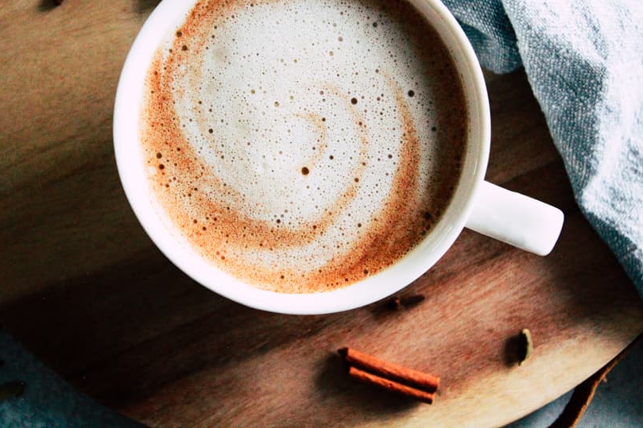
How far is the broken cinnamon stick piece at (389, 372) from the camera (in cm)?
36.4
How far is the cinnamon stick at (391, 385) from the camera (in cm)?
36.3
